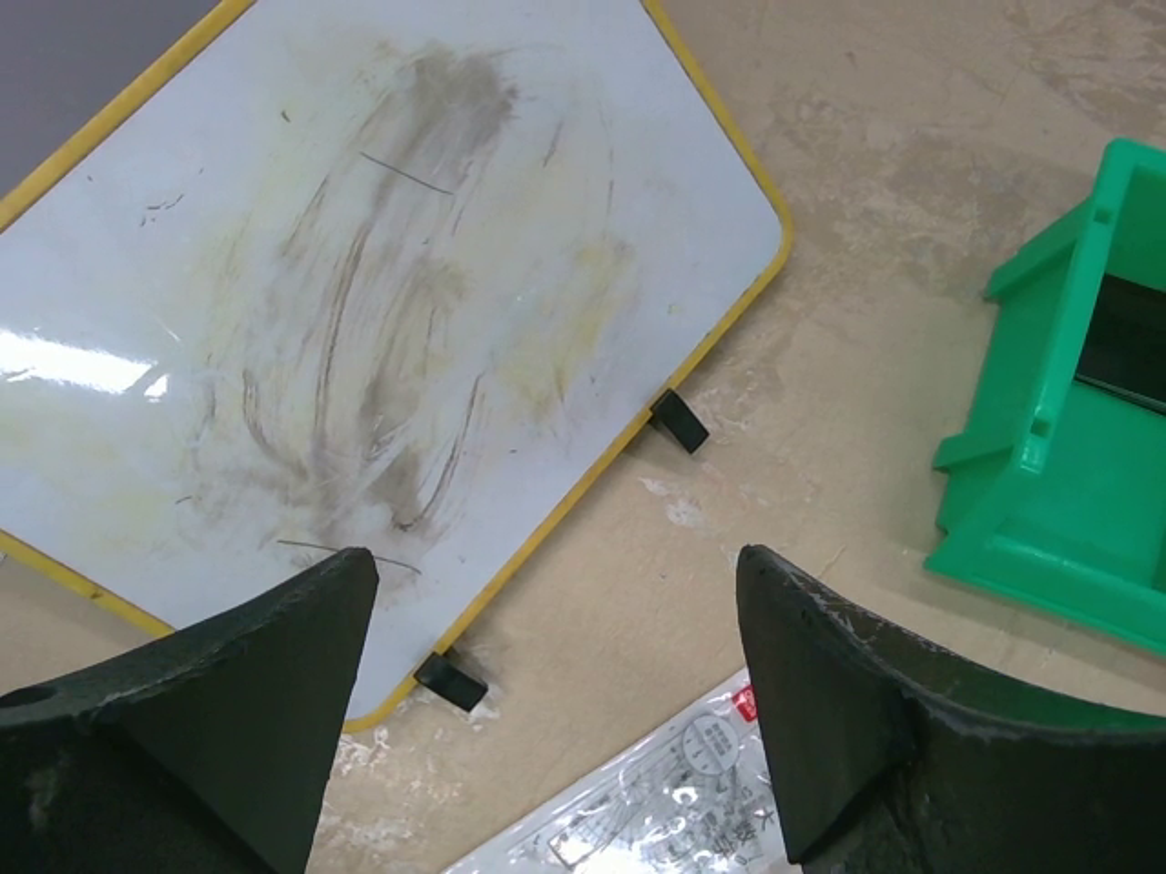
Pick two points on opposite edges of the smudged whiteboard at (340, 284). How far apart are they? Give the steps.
Physical size ≈ 20.1 cm
Edges: (144, 106), (572, 494)
Size in pixels = √((572 − 144)² + (494 − 106)²) = 578 px
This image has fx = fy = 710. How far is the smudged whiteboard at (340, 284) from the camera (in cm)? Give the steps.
Depth = focal length × physical size ÷ size in pixels = 710 × 20.1 ÷ 578 = 24.7 cm
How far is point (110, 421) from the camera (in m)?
0.227
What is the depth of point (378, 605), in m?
0.281
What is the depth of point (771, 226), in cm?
32.0
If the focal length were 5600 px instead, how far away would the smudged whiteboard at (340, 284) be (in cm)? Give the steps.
Depth = focal length × physical size ÷ size in pixels = 5600 × 20.1 ÷ 578 = 194.7 cm
